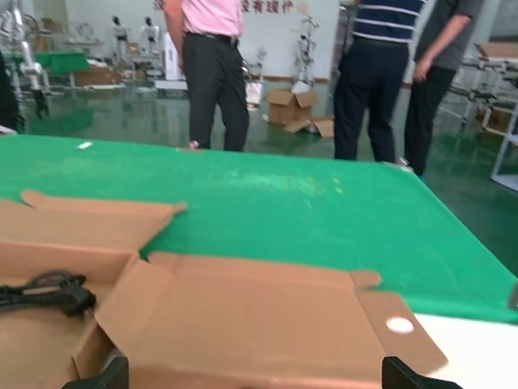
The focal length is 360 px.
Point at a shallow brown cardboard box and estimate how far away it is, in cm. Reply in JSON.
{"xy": [208, 328], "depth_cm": 35.4}
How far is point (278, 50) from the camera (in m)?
6.083
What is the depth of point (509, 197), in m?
2.390
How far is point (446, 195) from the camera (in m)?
2.388
